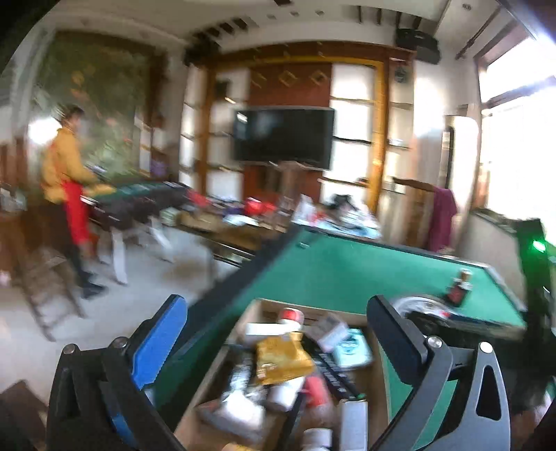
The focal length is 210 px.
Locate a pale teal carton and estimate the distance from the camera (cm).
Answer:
(351,347), 26.3 cm

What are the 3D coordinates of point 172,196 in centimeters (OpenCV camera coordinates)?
(-85.5, -30.0, 157.7)

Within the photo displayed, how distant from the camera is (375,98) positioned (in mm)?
1757

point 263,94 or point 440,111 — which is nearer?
point 440,111

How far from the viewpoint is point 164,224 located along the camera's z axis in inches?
105.82

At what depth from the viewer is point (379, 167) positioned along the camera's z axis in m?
1.973

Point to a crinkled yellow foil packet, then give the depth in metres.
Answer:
[281,357], 0.200 metres

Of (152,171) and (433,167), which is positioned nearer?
(433,167)

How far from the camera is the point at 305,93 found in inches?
79.93

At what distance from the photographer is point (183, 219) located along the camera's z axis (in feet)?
8.745

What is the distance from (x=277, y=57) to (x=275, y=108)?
29.26 inches

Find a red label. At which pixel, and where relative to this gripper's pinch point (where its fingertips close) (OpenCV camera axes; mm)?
(290,316), offset (21, 92, 183)

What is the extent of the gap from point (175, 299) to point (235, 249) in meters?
1.164

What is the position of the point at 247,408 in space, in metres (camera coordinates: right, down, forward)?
(-0.031, 0.180, 0.164)

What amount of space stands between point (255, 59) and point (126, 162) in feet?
7.323

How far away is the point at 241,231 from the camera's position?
1479 mm

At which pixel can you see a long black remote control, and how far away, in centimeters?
(334, 371), 22.8 centimeters

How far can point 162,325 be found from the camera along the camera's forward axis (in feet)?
0.245

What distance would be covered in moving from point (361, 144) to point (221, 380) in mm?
2346

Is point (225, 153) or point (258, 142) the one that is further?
point (225, 153)

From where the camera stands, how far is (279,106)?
2.079m
